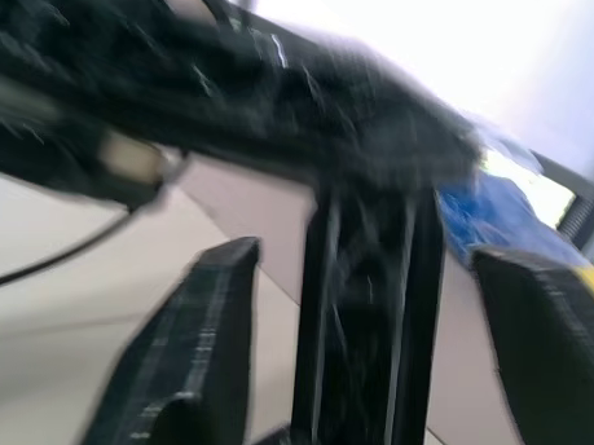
Operator: From the camera, how far is point (207,40)?
Robot: 0.092 m
Operator: what's the real distance point (364,56) to point (342,56)
Robot: 0.004 m
Operator: Find the depth of point (342,56).
Robot: 0.084 m
Operator: Depth-wise, point (132,201) or point (364,56): which comes first?
Robot: point (364,56)
Operator: Estimate the camera's range to point (551,280).
Robot: 0.073 m
